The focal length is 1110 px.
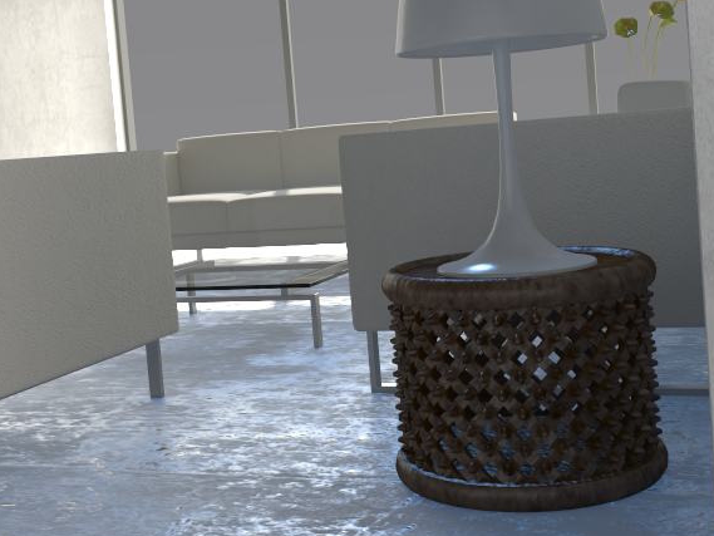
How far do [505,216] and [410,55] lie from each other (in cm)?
33

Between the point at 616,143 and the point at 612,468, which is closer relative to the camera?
the point at 612,468

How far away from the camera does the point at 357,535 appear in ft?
5.44

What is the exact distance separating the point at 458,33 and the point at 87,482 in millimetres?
1044

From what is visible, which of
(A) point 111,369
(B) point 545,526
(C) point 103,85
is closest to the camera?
(B) point 545,526

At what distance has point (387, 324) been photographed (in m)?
2.47

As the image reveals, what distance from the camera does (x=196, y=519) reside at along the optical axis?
5.85 ft

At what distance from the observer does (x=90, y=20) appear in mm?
7669

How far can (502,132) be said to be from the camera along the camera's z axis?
6.03 feet

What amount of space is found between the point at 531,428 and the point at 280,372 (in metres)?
1.27

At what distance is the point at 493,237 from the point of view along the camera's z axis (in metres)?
1.84

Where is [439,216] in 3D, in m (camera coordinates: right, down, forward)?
(0.18, -0.11, 2.39)

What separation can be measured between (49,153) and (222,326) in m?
4.72

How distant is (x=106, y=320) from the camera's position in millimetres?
2372

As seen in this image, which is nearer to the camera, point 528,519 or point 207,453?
point 528,519

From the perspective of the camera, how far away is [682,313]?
2244 millimetres

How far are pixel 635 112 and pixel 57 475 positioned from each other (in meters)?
1.32

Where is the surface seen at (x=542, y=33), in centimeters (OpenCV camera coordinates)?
(28, -35, 166)

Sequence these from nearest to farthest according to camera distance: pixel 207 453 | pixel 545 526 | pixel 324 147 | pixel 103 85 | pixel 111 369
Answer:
pixel 545 526 < pixel 207 453 < pixel 111 369 < pixel 324 147 < pixel 103 85

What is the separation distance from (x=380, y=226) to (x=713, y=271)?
1.34 metres

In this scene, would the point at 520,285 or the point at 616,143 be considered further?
the point at 616,143

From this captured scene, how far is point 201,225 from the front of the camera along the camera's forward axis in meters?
4.86

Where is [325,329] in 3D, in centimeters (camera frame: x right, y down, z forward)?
(-10, 19, 347)
